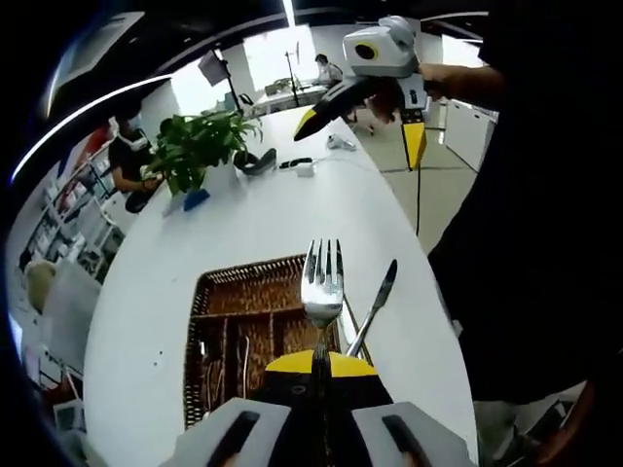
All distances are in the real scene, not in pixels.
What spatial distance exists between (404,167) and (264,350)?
6.839 feet

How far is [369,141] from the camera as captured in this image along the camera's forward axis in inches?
92.33

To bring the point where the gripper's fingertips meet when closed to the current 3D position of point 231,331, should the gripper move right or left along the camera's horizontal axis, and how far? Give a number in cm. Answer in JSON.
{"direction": "left", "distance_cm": 15.7}

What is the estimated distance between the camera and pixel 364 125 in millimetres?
2760

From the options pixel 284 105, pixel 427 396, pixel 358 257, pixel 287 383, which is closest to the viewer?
pixel 287 383

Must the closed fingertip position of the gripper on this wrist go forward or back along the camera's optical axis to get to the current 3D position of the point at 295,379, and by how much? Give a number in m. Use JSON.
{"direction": "back", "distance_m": 0.048}

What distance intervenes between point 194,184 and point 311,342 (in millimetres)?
580

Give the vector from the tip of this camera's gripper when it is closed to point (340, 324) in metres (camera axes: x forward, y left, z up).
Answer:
(0.197, -0.030, -0.065)

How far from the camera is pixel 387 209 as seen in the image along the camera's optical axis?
47.3cm

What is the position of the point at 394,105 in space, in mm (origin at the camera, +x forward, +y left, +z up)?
(212, -95, 199)

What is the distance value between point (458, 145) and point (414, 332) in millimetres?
2615

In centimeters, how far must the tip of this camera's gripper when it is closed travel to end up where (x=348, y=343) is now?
20.2

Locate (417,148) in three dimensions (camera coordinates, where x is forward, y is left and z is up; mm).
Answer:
(154, -84, 95)

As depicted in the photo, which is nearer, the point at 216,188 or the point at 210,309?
the point at 210,309

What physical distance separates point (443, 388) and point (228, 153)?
2.503ft

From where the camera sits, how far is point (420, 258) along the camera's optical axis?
377 mm

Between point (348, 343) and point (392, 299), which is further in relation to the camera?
point (392, 299)

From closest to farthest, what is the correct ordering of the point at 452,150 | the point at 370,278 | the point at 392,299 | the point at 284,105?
1. the point at 392,299
2. the point at 370,278
3. the point at 452,150
4. the point at 284,105

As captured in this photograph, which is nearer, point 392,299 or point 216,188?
point 392,299

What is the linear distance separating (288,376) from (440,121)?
3.847 meters

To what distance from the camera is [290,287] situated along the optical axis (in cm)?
37.4

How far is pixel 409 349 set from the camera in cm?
27.6

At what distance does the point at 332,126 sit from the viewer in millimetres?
923

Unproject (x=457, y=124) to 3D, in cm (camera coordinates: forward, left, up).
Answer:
(171.5, -160.2, 155.8)

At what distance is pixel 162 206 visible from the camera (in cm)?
73.4

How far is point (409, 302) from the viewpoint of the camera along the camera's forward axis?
326 millimetres

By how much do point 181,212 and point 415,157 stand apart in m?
0.796
